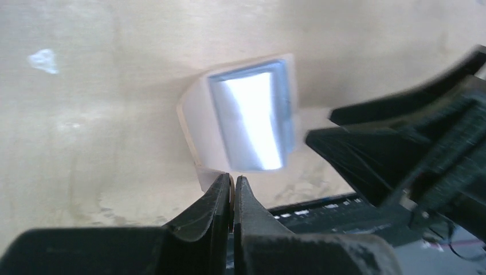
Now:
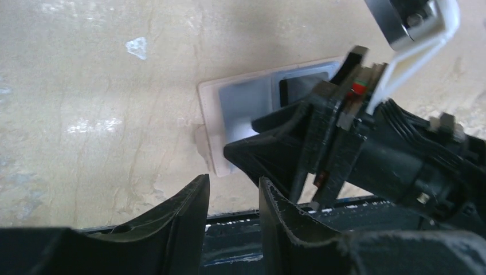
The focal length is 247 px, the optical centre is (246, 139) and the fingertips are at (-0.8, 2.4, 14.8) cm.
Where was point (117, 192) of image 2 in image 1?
[60, 215]
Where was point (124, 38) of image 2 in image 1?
[23, 51]
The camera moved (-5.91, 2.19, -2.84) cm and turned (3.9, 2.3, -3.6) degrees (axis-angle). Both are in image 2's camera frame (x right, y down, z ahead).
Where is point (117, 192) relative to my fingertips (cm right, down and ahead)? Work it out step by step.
In image 1: (60, 215)
Lens distortion: small
With the camera's turn undone = (60, 215) rotated by (-3.9, -2.3, 3.6) degrees = (34, 224)
Disparity in x = 34 - 117 = -83 px
Pixels from centre = 34 - 246 = -212 px
Depth = (focal length * move right - pixels from centre * move ahead) / disparity = (247 * (-5.91) - (-212) * (-2.84)) / (-83) = (-1459.77 - 602.08) / (-83) = -2061.85 / (-83) = 24.8 cm
Right of the camera = (x - centre x) * depth / focal length = (117 - 246) * 24.8 / 247 = -13.0 cm
Down from the camera = (y - centre y) * depth / focal length = (192 - 139) * 24.8 / 247 = 5.3 cm
Offset = (right, down, depth) - fingertips = (-13.0, 5.3, 24.8) - (-0.8, 2.4, 14.8) = (-12.2, 2.9, 10.0) cm
Between the fingers? no
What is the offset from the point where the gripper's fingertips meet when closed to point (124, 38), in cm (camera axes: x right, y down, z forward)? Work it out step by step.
In image 1: (23, 51)
Lens distortion: small
With the camera's turn undone = (23, 51) rotated by (-3.9, -2.3, 3.6) degrees = (16, 52)
Disparity in x = 16 - 124 = -108 px
Pixels from centre = 16 - 246 = -230 px
Depth = (focal length * move right - pixels from centre * move ahead) / disparity = (247 * (-5.91) - (-230) * (-2.84)) / (-108) = (-1459.77 - 653.2) / (-108) = -2112.97 / (-108) = 19.6 cm
Right of the camera: about -9.9 cm
Down from the camera: about -8.1 cm
Offset = (right, down, depth) - fingertips = (-9.9, -8.1, 19.6) - (-0.8, 2.4, 14.8) = (-9.1, -10.5, 4.8) cm
Between the fingers? no
